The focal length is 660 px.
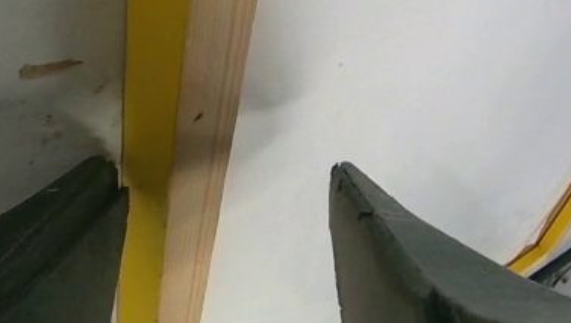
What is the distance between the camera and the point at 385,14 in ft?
0.592

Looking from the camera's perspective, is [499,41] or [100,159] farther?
[499,41]

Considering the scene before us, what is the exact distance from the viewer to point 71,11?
115 millimetres

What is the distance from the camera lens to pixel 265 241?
22.4 cm

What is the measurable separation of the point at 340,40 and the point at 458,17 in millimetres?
54

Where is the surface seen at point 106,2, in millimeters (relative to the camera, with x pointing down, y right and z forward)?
(-30, -34, 119)

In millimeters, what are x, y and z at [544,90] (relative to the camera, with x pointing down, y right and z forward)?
(-33, 117, 303)

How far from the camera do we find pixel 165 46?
126 millimetres

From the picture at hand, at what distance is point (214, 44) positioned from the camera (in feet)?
0.430

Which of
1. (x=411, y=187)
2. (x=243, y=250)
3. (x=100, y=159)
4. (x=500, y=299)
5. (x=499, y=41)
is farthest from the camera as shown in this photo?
(x=411, y=187)

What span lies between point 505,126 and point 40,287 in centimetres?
24.8

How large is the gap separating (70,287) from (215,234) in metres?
0.074

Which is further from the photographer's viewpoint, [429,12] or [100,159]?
[429,12]

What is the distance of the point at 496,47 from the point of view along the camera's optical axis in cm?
24.0

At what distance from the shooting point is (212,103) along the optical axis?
0.144 metres

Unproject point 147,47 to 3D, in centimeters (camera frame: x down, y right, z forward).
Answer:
(-2.3, -2.7, 12.7)

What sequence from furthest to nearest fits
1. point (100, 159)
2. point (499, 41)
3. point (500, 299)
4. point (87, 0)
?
point (499, 41) → point (100, 159) → point (87, 0) → point (500, 299)

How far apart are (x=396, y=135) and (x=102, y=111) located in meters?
0.125

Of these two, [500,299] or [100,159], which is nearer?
[500,299]

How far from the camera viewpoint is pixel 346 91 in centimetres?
19.4

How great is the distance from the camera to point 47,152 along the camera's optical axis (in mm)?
135

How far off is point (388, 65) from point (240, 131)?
0.182ft

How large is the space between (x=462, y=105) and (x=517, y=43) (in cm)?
3.1
